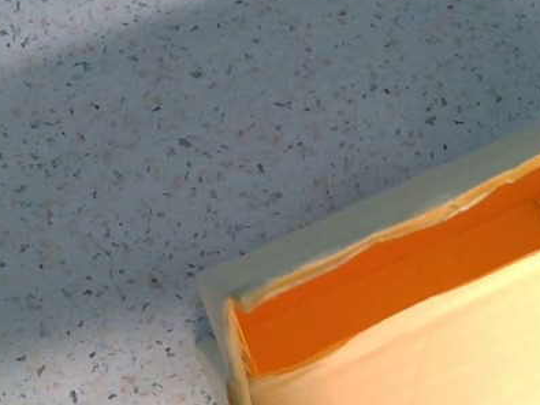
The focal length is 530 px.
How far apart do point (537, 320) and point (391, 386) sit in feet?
0.11

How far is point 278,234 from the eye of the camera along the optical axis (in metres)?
0.20

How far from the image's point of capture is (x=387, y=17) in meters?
0.22

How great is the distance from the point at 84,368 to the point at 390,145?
0.14m

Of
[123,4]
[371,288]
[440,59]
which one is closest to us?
[371,288]

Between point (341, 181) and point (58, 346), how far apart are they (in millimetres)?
118

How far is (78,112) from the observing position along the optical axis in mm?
191

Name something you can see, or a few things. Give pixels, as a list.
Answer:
- box (469,324)

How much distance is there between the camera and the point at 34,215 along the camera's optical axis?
18.2cm

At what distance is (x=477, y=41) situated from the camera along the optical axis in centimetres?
22.6

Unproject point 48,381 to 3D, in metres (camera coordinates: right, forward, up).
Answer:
(-0.075, 0.174, -0.061)

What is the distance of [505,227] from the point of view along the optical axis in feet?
0.60

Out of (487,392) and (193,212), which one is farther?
(193,212)

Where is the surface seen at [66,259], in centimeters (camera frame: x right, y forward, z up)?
(-7.1, 18.1, -2.0)

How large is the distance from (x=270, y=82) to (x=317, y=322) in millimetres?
92

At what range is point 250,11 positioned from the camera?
209 millimetres

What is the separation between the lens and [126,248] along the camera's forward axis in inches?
7.32

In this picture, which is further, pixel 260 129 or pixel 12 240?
pixel 260 129
